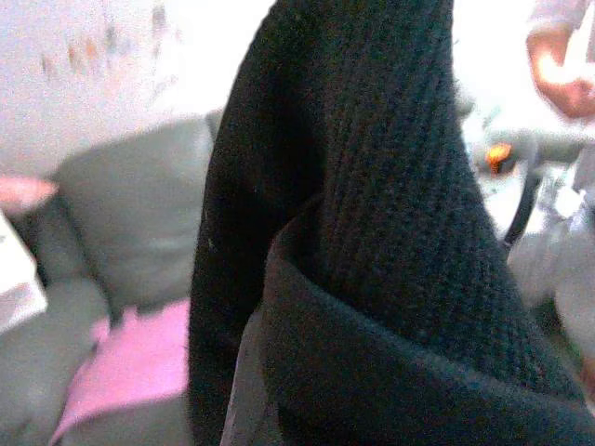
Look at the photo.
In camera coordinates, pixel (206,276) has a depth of 9 cm.
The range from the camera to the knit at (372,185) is 5 cm.
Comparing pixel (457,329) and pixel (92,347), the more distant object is pixel (92,347).
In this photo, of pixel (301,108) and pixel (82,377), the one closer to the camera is pixel (301,108).
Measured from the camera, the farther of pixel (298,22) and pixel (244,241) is pixel (244,241).
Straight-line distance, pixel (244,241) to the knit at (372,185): 4 cm.
